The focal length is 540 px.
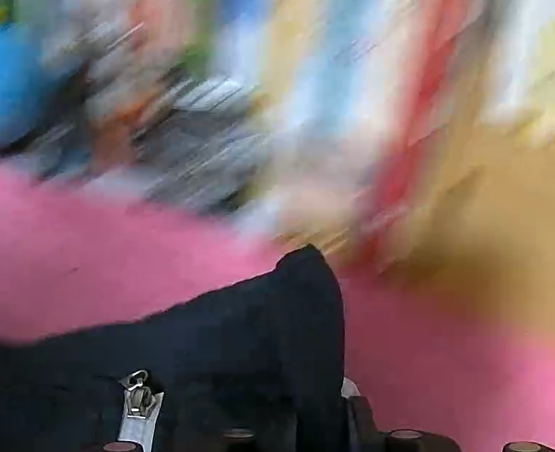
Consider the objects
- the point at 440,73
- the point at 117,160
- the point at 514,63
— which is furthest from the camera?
the point at 117,160

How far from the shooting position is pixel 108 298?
0.238 m

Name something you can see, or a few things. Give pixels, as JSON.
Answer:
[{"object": "navy collar", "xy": [242, 332]}]

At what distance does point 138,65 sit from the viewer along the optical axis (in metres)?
0.306

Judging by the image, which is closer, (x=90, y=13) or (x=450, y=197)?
(x=450, y=197)

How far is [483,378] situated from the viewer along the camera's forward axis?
0.225m

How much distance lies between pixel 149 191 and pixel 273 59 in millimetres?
100

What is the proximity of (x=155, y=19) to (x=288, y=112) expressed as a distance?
93 mm

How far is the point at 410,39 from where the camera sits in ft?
0.800

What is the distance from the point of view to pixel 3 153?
31.3 centimetres

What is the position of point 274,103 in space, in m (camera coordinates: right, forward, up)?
(-0.002, 0.302, 0.068)

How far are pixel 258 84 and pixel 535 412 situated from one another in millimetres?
222

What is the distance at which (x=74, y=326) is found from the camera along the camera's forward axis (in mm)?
223

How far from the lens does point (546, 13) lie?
0.241 meters

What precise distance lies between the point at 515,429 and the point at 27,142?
0.312 metres

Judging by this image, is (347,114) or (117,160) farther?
(117,160)

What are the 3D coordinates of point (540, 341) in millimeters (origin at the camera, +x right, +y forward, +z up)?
(130, 246, -56)

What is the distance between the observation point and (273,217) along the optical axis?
295mm
